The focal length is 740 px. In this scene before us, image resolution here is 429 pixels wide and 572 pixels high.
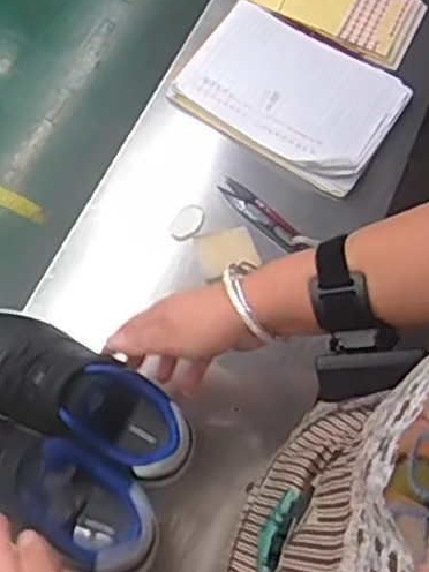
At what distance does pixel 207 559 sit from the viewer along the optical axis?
2.131 feet

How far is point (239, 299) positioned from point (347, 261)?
0.08m

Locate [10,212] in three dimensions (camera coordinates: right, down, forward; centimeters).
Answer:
(-20.4, -7.3, 72.1)

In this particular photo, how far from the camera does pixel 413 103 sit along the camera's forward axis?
2.538ft

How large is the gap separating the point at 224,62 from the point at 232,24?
0.173ft

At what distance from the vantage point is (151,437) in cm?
60.9

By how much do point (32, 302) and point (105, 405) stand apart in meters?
0.12

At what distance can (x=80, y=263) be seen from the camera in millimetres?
679

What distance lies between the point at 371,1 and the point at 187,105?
261 mm

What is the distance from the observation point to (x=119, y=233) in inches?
27.37

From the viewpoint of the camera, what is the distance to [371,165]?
727 millimetres

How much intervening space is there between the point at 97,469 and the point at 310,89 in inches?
17.24

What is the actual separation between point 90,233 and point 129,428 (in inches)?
7.36

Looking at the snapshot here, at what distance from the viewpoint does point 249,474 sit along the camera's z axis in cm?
68.7

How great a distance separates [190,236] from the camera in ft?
2.31

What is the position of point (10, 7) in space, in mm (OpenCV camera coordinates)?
(-238, -325, 816)

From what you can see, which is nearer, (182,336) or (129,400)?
(182,336)

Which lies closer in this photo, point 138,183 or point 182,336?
point 182,336

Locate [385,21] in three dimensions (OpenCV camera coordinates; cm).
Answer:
(18.8, -29.1, 79.9)

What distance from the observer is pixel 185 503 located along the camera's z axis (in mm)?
643

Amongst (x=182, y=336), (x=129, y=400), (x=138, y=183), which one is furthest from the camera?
(x=138, y=183)

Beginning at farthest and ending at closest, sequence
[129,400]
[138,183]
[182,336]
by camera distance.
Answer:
[138,183], [129,400], [182,336]
